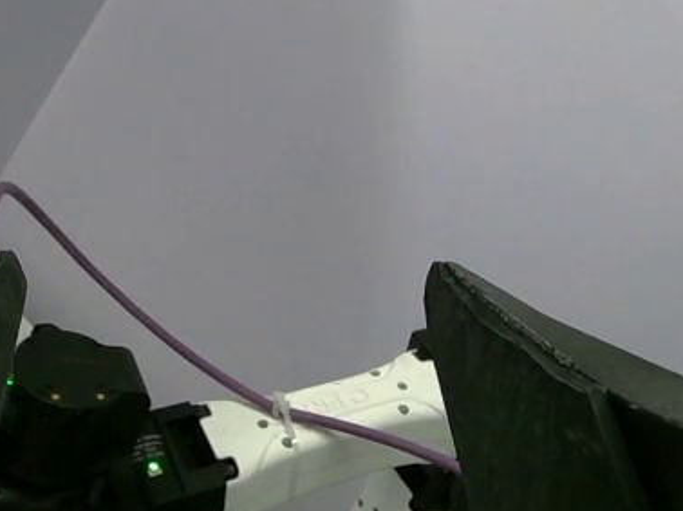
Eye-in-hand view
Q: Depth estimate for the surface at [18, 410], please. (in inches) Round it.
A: It's about 13 inches away.
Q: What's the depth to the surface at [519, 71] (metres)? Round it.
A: It's roughly 0.86 metres from the lens.
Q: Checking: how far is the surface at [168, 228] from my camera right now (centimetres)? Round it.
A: Estimated at 99 centimetres.
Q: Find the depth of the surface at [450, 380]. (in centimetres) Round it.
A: Approximately 14 centimetres.
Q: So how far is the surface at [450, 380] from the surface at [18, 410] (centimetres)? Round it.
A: Around 26 centimetres, point to point.
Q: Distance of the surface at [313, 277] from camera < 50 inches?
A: Yep.
